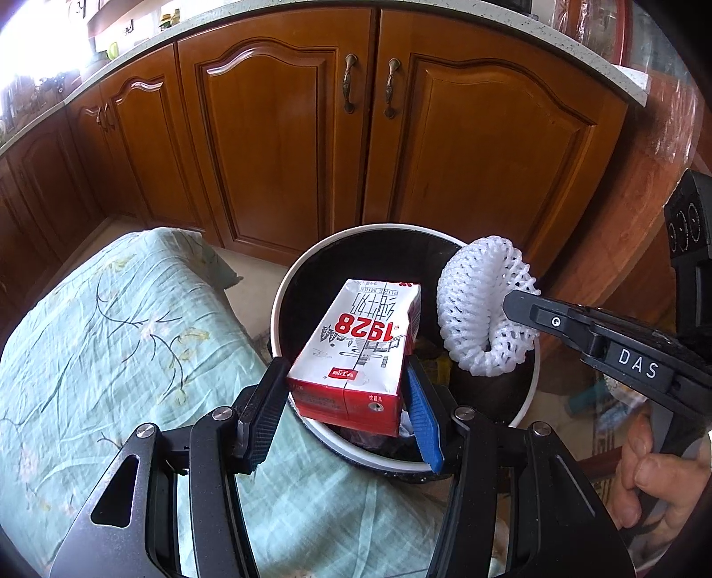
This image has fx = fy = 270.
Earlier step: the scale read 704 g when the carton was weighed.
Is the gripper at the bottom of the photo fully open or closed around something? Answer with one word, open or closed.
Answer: Closed
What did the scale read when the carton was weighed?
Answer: 704 g
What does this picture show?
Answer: A gripper holds a red and white box over a round bin in front of wooden cabinets, while a second hand-held gripper on the right holds a white foam net.
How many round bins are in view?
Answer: One round bin
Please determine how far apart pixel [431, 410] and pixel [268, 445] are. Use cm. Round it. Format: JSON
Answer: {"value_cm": 6}
